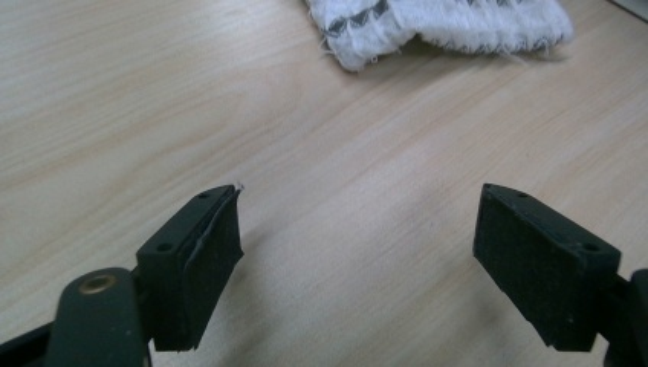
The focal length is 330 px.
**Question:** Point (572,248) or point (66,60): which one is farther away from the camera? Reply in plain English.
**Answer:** Point (66,60) sits farther back.

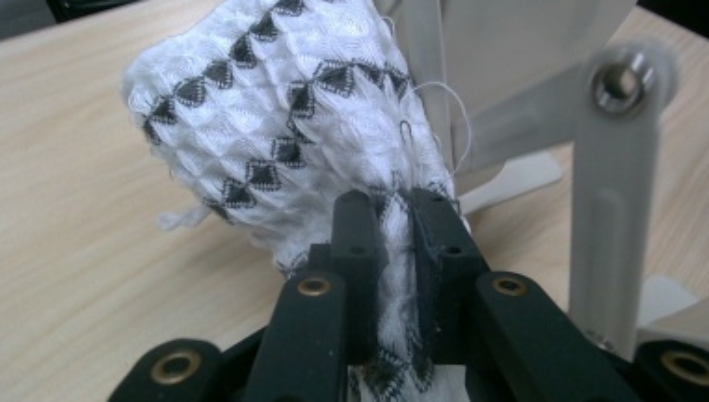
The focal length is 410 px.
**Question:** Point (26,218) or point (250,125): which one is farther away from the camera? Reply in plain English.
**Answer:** Point (26,218) sits farther back.

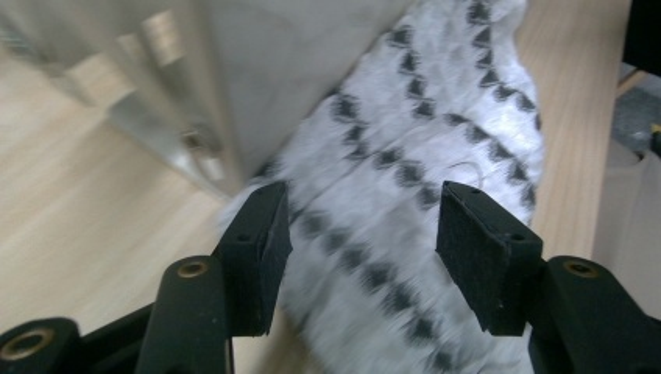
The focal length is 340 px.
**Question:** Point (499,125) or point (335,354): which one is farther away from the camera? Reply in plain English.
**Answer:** Point (499,125) sits farther back.

